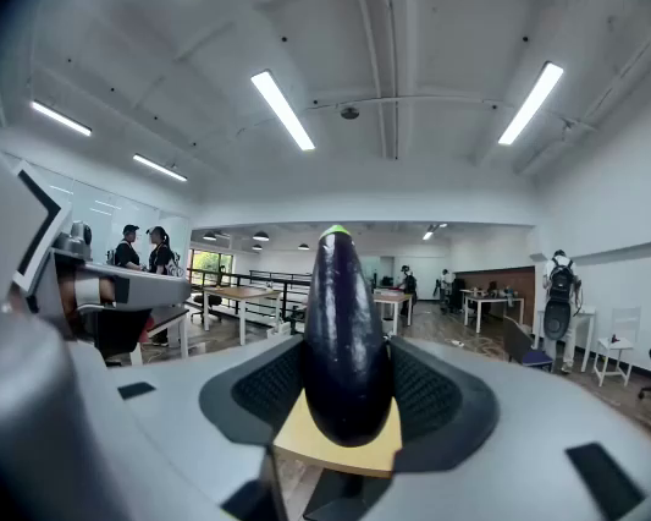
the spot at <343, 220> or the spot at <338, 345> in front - the spot at <338, 345>
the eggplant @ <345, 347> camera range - 8 centimetres
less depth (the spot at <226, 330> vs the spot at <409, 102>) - the spot at <409, 102>
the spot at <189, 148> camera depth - 352 centimetres
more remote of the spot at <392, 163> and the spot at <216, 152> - the spot at <216, 152>
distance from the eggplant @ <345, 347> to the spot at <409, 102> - 297 centimetres
